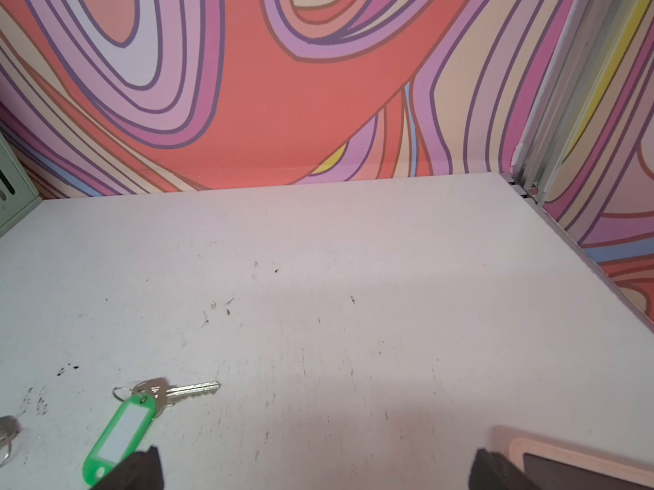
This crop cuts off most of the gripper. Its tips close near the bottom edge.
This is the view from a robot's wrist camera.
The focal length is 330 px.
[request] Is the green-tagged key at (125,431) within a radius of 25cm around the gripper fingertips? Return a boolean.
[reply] True
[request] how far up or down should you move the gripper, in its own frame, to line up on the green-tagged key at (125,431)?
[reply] Down 6.7cm
